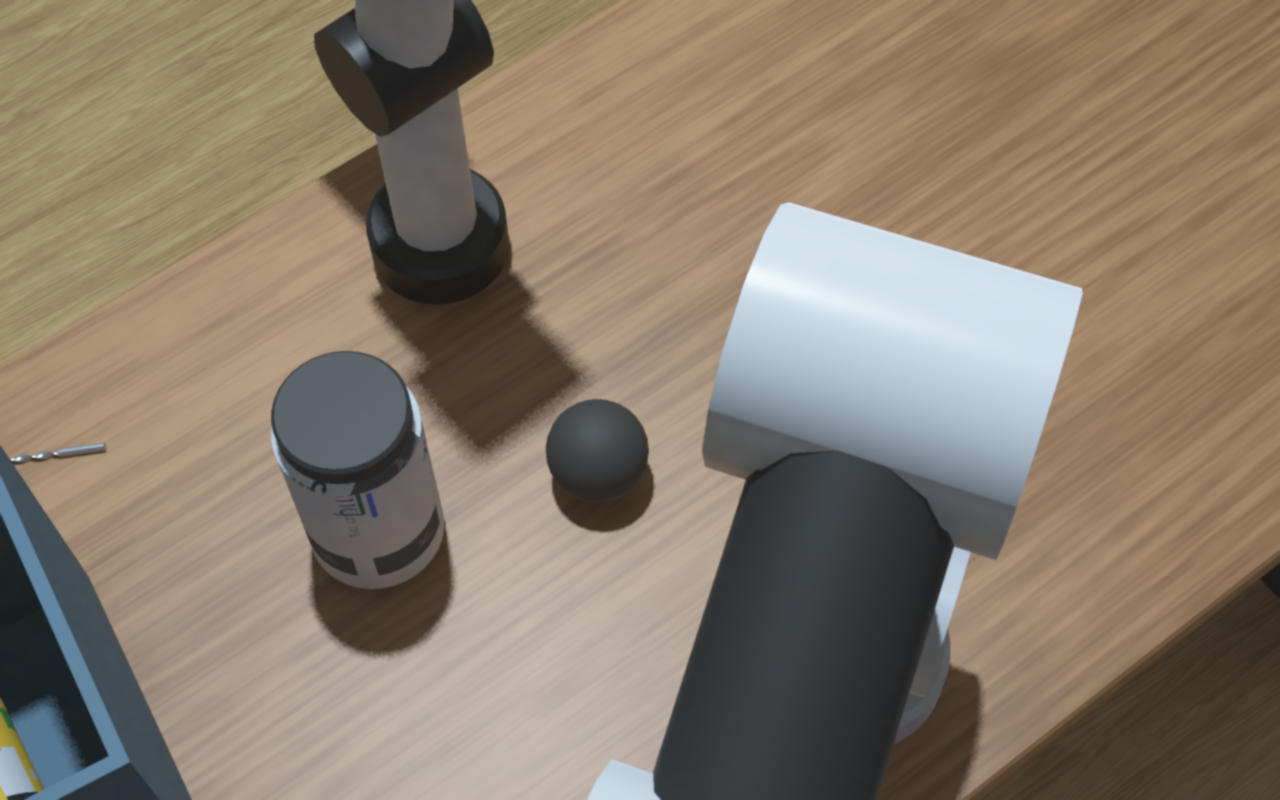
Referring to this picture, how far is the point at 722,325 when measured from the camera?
111.2 cm

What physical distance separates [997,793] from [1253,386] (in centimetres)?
71.8

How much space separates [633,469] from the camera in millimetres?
1024

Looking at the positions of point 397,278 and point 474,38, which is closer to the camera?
point 474,38

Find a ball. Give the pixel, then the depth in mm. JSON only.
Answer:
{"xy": [597, 450], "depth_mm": 1014}

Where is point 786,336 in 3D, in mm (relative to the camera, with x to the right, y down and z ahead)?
(37, -16, 481)

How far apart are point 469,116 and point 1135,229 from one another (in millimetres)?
413

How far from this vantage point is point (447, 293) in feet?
3.628

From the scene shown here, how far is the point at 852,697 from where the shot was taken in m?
0.481

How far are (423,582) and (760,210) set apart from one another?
30.9 cm

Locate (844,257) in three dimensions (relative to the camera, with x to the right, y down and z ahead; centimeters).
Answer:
(5.3, -3.7, 48.8)

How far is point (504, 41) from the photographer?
2.120 metres

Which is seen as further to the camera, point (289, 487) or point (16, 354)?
point (16, 354)

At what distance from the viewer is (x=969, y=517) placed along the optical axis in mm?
486

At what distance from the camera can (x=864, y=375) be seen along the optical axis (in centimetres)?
47.8

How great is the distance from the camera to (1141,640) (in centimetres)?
101.7

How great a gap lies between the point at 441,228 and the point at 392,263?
4.0 centimetres

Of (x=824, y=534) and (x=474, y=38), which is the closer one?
(x=824, y=534)
